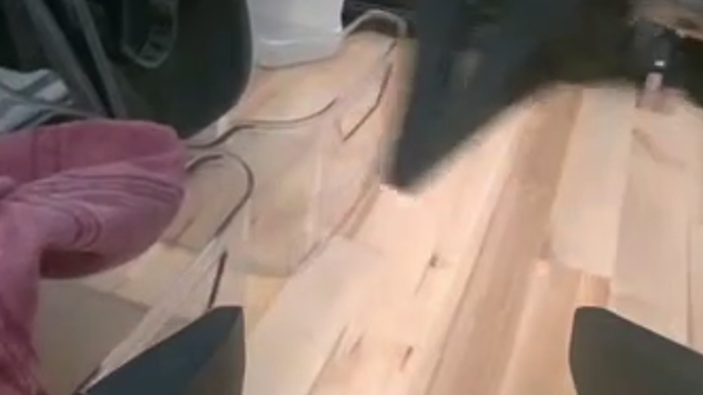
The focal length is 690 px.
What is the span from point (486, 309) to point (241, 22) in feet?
0.879

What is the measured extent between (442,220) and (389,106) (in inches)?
6.18

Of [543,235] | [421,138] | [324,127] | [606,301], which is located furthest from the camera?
[324,127]

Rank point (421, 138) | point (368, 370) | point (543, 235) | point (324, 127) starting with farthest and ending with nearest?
1. point (324, 127)
2. point (543, 235)
3. point (368, 370)
4. point (421, 138)

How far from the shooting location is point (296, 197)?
46.8 centimetres

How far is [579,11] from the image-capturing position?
0.182m

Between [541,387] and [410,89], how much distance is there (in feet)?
0.707

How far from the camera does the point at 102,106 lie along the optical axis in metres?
0.394

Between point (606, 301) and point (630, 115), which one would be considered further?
point (630, 115)

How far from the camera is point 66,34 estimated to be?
1.235 ft

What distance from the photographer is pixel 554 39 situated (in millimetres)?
188

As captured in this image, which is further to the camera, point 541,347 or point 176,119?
point 176,119

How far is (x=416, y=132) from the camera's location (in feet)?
0.612

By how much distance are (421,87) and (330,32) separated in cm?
46.9

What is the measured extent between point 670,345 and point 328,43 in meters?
0.579

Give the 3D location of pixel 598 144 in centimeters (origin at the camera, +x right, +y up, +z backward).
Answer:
(19.4, 4.1, -54.0)

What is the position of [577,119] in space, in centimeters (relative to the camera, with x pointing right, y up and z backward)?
(18.8, 6.5, -57.1)

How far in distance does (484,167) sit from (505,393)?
20.6 cm

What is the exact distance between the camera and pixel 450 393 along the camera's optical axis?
1.112 feet

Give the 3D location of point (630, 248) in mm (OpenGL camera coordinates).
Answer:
(179, -33, -437)

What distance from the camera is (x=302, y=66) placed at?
637 mm

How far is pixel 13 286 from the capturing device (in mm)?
197

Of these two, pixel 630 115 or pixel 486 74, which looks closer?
pixel 486 74
